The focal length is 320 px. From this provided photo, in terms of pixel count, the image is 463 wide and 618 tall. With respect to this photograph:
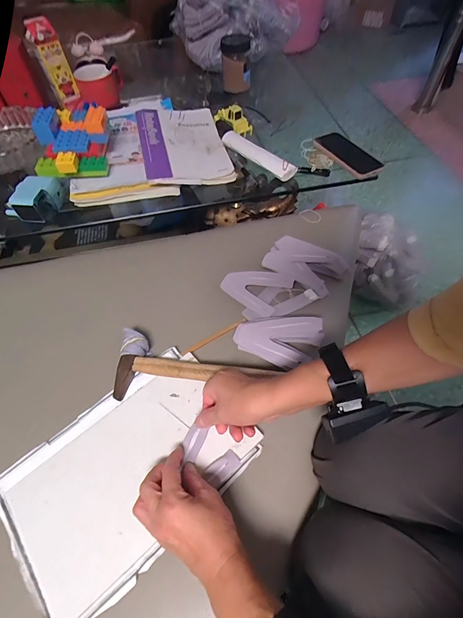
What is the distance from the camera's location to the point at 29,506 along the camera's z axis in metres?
0.39

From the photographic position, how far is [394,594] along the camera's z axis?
0.947 feet

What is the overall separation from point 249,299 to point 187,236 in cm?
20.6

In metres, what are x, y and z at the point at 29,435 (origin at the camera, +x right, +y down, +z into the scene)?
(-0.294, 0.184, 0.466)

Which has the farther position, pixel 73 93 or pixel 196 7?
pixel 196 7

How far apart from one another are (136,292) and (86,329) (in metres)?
0.11

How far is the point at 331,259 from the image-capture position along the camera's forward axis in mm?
565

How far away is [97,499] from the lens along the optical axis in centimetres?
38.7

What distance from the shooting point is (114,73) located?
84.9 centimetres

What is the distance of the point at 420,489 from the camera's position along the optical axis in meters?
0.34

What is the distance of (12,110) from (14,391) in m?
0.66

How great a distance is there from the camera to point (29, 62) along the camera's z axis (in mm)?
754

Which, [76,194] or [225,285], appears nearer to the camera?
[225,285]

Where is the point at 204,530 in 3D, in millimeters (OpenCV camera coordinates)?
(-26, 214, 310)

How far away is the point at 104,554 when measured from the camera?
35.9cm

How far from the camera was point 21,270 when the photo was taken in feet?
2.05

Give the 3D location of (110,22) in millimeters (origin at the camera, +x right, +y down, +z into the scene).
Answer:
(-530, -1252, 1401)

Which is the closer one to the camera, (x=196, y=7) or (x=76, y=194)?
(x=76, y=194)

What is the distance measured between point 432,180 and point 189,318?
1.19m

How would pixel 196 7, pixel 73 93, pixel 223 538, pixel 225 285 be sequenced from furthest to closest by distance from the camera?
pixel 196 7, pixel 73 93, pixel 225 285, pixel 223 538

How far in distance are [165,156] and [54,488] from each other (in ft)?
1.97

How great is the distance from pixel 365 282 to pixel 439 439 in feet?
1.98

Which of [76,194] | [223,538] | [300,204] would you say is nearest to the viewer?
[223,538]
